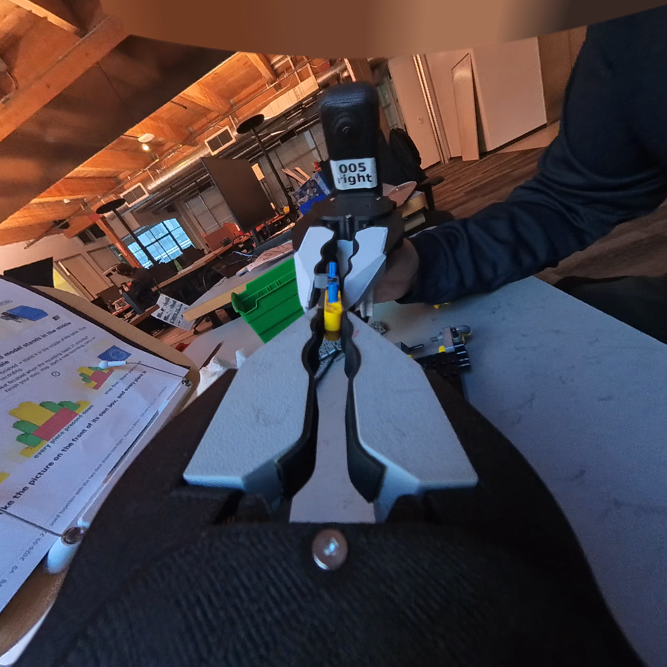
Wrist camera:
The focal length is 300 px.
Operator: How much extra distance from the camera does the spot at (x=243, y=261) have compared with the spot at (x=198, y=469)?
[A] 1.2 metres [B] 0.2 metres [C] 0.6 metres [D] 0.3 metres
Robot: [A] 1.2 metres
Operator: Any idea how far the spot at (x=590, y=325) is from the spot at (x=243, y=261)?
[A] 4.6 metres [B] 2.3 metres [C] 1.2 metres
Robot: [C] 1.2 metres
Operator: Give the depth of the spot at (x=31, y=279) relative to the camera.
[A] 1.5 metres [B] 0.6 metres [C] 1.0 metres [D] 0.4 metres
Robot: [A] 1.5 metres
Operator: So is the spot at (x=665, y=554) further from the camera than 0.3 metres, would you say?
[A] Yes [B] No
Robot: [B] No
